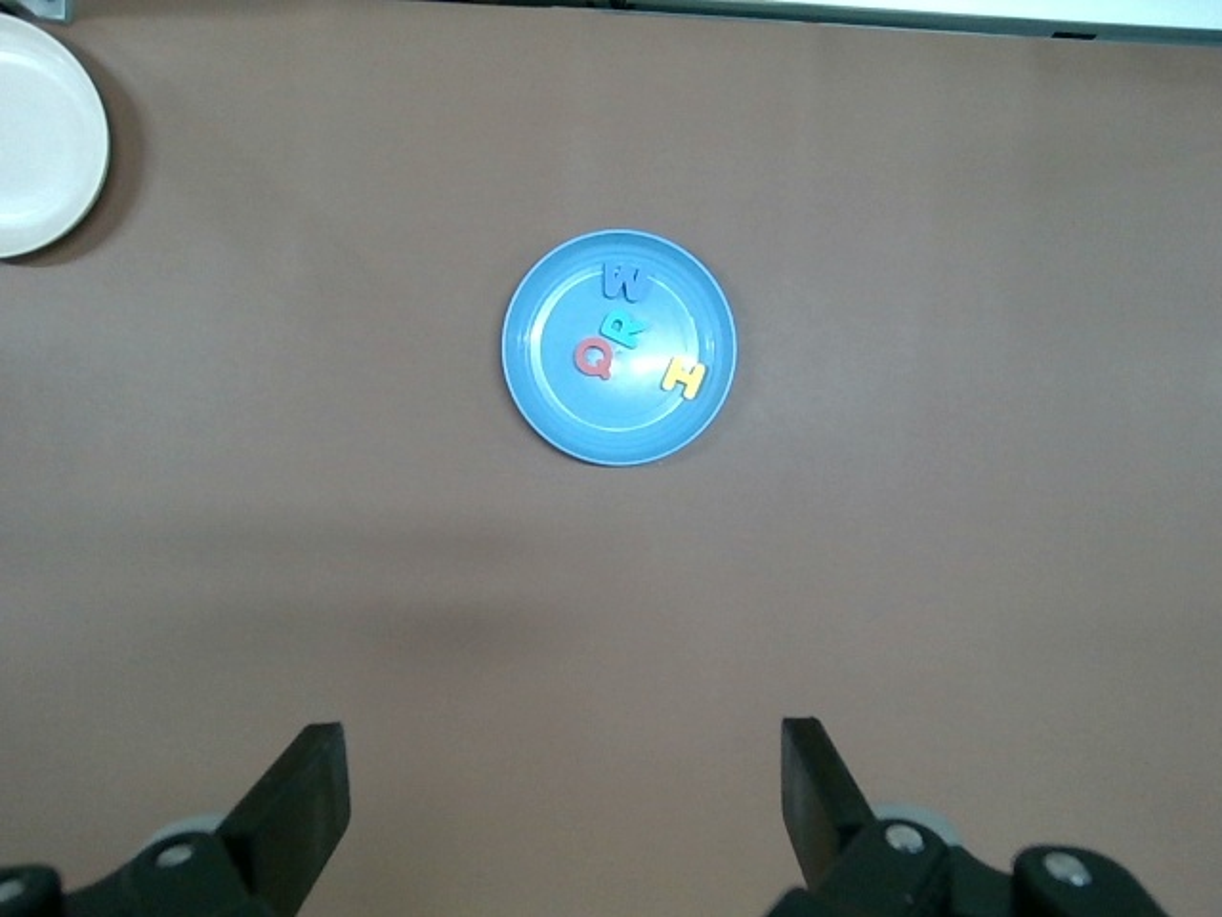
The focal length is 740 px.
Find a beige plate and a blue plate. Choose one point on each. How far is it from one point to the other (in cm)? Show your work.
Beige plate: pixel (39, 134), depth ≈ 62.0 cm
Blue plate: pixel (575, 411), depth ≈ 63.9 cm
Difference in the image plane ≈ 50.9 cm
Depth difference = 63.9 − 62.0 = 1.9 cm
Straight-line distance = √(difference in the image plane² + depth difference²) = √(50.9² + 1.9²) = 50.9 cm
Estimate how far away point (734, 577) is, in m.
0.65
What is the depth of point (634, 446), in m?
0.63
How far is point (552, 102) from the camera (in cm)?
64.0
